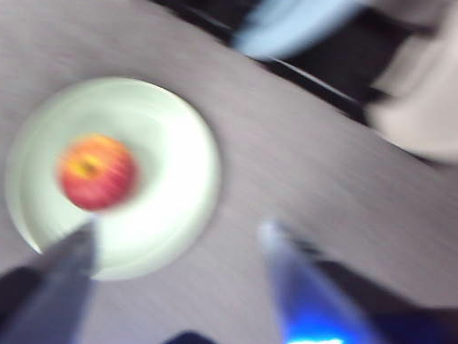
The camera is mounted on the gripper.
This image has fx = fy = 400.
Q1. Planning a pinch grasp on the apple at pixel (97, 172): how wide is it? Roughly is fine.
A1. About 7 cm

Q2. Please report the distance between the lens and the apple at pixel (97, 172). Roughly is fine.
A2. About 35 cm

